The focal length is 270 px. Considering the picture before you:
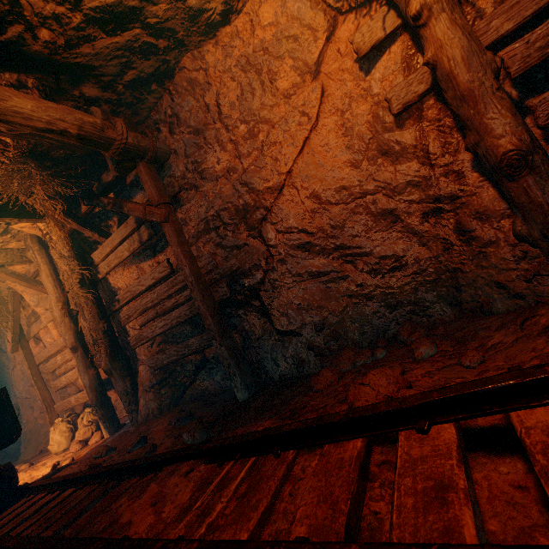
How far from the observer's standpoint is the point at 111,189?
14.9 feet

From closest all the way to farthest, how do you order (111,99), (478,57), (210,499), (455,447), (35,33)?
(455,447) → (210,499) → (478,57) → (35,33) → (111,99)

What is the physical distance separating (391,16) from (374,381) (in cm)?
325

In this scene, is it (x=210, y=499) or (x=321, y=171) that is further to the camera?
(x=321, y=171)

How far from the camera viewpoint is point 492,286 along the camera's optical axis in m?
2.54

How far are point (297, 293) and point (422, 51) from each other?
9.45 ft

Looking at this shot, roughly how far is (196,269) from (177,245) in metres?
0.43

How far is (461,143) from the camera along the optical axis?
2.55 metres

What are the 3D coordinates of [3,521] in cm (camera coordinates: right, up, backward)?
(-291, -265, -294)

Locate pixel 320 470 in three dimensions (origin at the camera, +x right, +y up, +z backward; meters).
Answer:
(0.21, -0.91, -1.27)

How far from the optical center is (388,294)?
11.1 feet

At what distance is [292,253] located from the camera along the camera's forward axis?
3.72 metres

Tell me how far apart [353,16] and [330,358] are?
379cm

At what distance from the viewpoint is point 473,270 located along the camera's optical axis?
268 centimetres

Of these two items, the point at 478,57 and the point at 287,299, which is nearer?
the point at 478,57

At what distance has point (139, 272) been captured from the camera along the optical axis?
5168 mm

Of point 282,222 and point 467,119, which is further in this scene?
point 282,222

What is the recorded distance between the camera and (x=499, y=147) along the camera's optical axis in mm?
2084

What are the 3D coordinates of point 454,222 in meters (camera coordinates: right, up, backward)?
(1.79, 0.52, -2.74)

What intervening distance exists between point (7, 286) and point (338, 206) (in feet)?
26.3

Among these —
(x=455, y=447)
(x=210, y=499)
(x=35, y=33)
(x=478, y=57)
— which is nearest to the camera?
(x=455, y=447)

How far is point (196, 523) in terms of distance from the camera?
4.40ft

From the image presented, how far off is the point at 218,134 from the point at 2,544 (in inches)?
184
